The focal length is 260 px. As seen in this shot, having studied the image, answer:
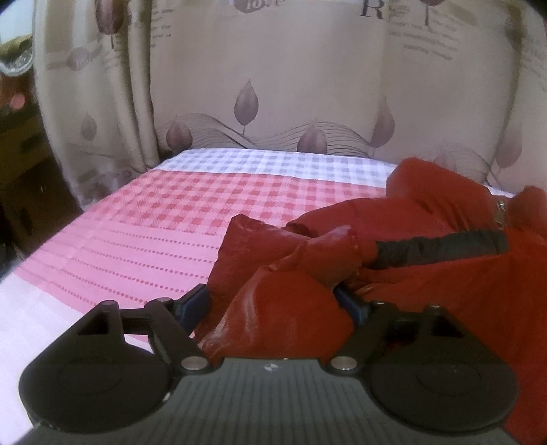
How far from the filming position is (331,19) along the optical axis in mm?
311

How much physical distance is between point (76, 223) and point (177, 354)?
361mm

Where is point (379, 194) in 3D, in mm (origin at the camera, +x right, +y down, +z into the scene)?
(150, -46, 339)

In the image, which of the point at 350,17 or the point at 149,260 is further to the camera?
the point at 350,17

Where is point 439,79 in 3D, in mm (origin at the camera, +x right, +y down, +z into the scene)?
(261, -230, 285)

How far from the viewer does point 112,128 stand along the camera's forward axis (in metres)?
0.53

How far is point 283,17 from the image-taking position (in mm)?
331

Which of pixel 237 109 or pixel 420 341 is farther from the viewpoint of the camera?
pixel 237 109

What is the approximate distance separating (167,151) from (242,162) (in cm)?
20.6

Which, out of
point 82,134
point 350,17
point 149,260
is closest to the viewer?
point 149,260

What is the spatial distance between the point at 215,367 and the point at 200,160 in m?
0.46

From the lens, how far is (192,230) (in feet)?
0.90

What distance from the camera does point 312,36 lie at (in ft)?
1.12

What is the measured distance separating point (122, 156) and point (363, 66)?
0.62m

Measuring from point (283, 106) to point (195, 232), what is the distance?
1.005ft

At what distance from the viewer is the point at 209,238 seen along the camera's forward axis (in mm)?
261

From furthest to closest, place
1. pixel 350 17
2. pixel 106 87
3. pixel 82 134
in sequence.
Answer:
1. pixel 82 134
2. pixel 106 87
3. pixel 350 17

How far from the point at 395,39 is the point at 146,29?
442mm

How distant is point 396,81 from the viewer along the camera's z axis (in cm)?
31.8

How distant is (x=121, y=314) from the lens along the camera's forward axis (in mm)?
81

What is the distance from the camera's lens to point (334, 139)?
0.45 m

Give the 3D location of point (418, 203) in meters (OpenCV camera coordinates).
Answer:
(0.145, -0.023, 0.226)

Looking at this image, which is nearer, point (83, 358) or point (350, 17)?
point (83, 358)
